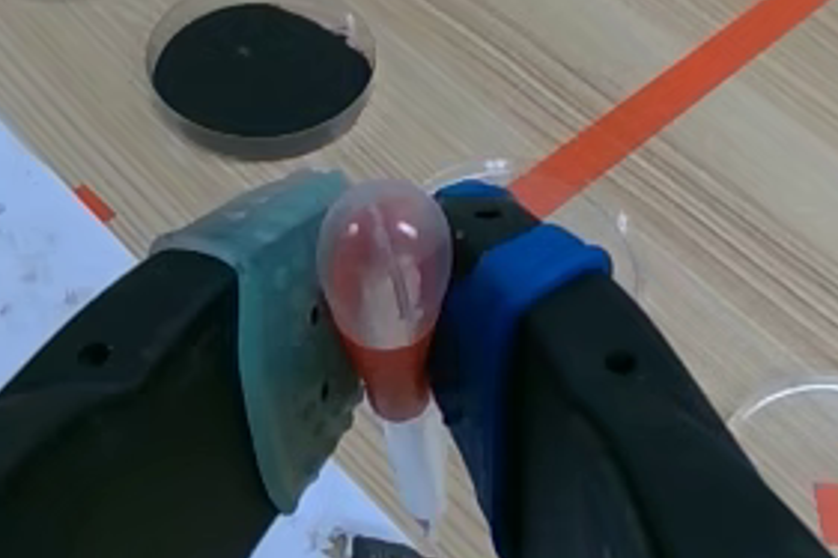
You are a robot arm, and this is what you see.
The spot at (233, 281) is 26 centimeters above the table.
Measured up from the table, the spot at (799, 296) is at 0 centimeters.
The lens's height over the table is 35 centimeters.
